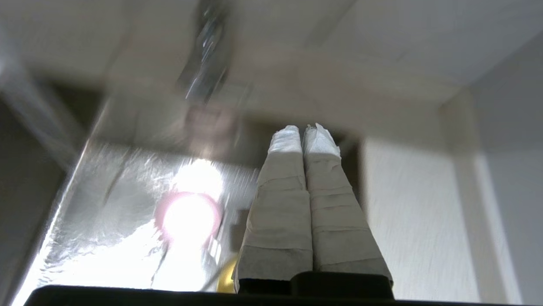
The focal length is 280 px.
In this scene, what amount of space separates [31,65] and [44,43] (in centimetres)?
3.5

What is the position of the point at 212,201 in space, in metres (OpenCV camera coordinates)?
(-0.109, 0.089, 0.519)

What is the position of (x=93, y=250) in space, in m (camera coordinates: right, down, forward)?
(-0.291, 0.159, 0.457)

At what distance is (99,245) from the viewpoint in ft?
1.514

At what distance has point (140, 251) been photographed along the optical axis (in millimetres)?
471

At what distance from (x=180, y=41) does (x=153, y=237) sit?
32.4cm

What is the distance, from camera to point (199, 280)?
470mm

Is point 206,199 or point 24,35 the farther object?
point 206,199

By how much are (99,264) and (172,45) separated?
36.5 centimetres

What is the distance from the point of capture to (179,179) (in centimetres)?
53.3

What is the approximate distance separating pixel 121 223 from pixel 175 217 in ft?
0.297

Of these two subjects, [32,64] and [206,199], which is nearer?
[32,64]

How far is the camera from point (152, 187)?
1.688 ft

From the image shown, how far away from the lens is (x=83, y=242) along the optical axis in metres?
0.459

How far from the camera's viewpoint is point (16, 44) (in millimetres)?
367

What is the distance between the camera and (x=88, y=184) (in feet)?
1.632
